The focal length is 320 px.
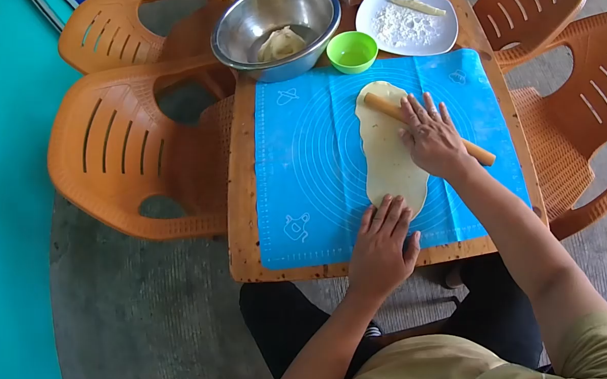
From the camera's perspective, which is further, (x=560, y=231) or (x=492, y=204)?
(x=560, y=231)

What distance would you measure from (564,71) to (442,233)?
1419mm

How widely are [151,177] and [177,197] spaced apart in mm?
113

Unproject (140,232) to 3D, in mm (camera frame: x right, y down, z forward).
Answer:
(-428, 113, 734)

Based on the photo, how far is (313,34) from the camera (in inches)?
24.81

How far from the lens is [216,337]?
112.4cm

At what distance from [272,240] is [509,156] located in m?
0.465

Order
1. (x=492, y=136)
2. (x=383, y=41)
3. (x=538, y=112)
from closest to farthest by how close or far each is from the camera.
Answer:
(x=492, y=136) < (x=383, y=41) < (x=538, y=112)

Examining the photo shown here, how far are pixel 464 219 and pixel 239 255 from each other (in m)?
0.401

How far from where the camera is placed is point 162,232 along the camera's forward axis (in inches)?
29.51

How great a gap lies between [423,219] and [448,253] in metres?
0.073

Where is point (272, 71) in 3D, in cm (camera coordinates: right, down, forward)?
(-7.2, -24.7, 63.6)

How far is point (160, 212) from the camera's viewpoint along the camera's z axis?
1.325 m

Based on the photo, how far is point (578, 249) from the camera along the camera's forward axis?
2.902 feet

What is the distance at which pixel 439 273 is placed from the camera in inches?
38.23

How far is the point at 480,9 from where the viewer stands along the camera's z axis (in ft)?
2.963

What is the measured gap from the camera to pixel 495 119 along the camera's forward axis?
20.47 inches

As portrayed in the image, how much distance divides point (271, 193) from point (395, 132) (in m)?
0.252

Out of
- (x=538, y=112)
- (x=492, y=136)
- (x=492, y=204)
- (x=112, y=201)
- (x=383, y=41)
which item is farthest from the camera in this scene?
(x=538, y=112)

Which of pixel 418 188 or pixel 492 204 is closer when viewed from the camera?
pixel 492 204

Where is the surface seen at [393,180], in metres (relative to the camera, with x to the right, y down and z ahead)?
(0.156, -0.016, 0.532)

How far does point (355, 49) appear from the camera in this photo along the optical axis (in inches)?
23.68
